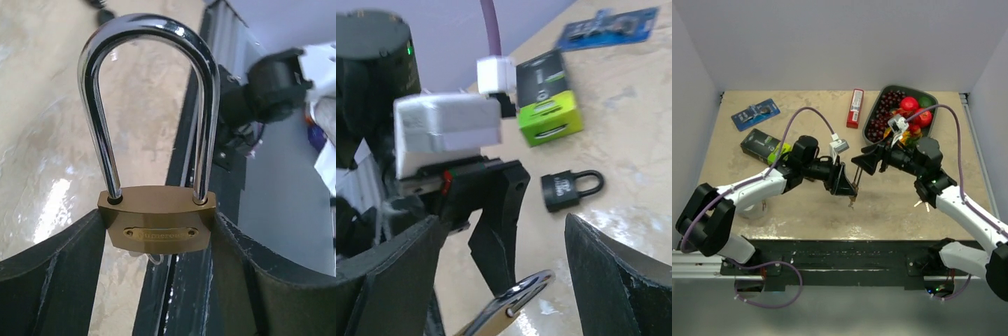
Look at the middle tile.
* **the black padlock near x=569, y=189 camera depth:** 16.3 inches
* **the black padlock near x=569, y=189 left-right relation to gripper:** Right
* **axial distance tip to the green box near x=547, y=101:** 13.4 inches
